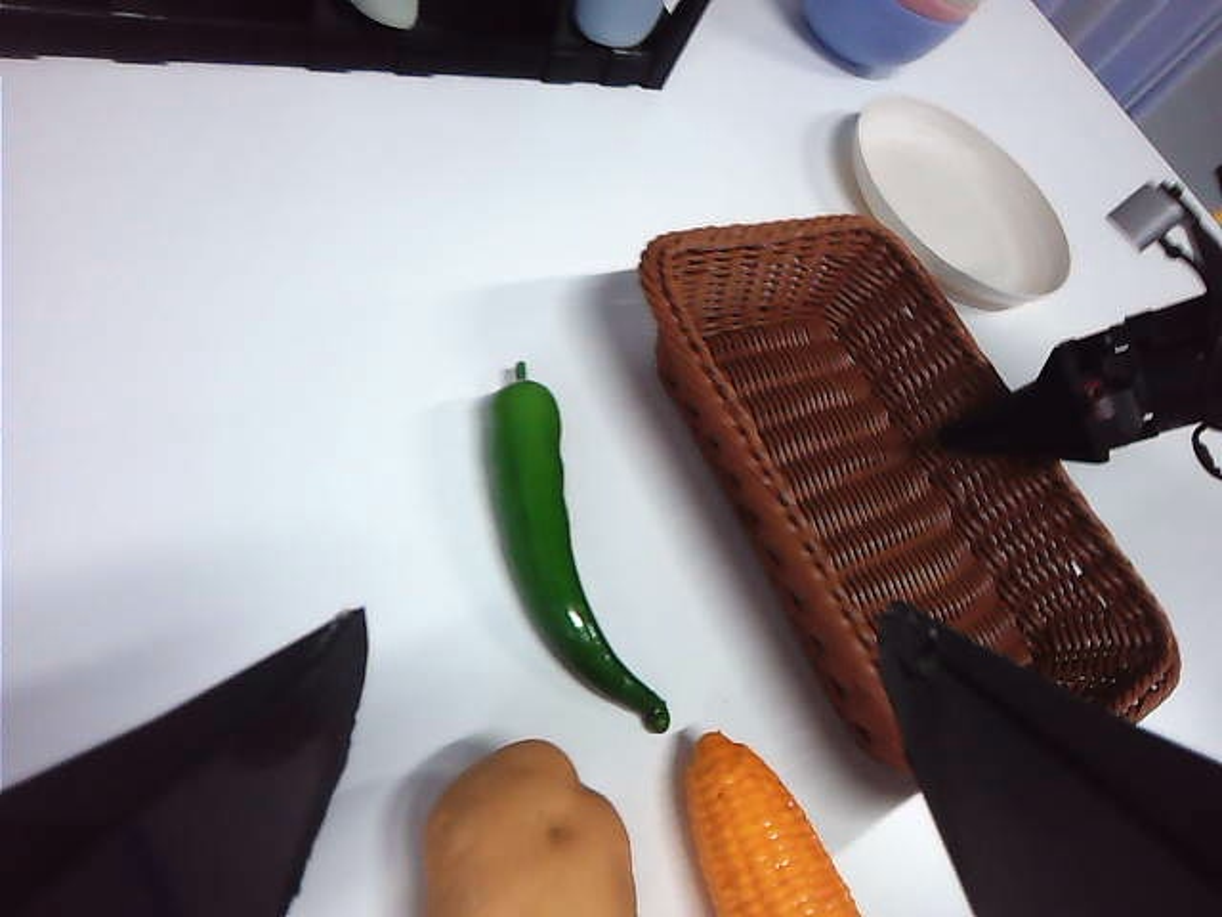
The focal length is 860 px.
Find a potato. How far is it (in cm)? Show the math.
Location: (524, 841)
Edge pixels: (426, 829), (623, 829)
Span in the image = 623 - 426 = 197 px
Actual span: about 6.2 cm
Depth = focal length * actual span / span in the image = 860 * 6.2 / 197 = 27.1 cm
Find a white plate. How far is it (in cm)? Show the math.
Location: (936, 180)
Edge pixels: (867, 106), (1045, 293)
Span in the image = sqrt((1045 - 867)^2 + (293 - 106)^2) = 258 px
Actual span: about 19.1 cm
Depth = focal length * actual span / span in the image = 860 * 19.1 / 258 = 63.7 cm
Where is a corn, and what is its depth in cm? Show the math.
Location: (766, 864)
Edge pixels: (703, 870), (802, 813)
Span in the image = sqrt((802 - 703)^2 + (870 - 813)^2) = 114 px
Actual span: about 4.2 cm
Depth = focal length * actual span / span in the image = 860 * 4.2 / 114 = 31.7 cm
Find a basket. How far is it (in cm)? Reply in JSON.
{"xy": [816, 358], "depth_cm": 48.8}
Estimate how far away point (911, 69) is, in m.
0.770
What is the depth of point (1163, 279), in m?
0.773
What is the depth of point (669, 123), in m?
0.584
